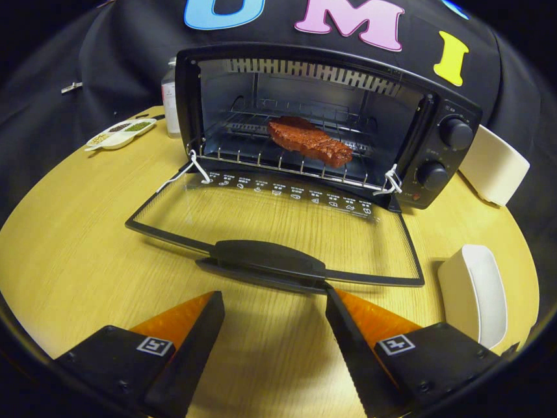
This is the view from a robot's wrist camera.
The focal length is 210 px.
depth from camera for the black toaster oven seen at (441,162)
Round it.
0.18 m
depth from camera for the spot at (387,250)
Round it.
0.19 m
depth from camera for the spot at (398,198)
Round it.
0.24 m
depth from camera for the spot at (214,310)
Round it.
0.11 m
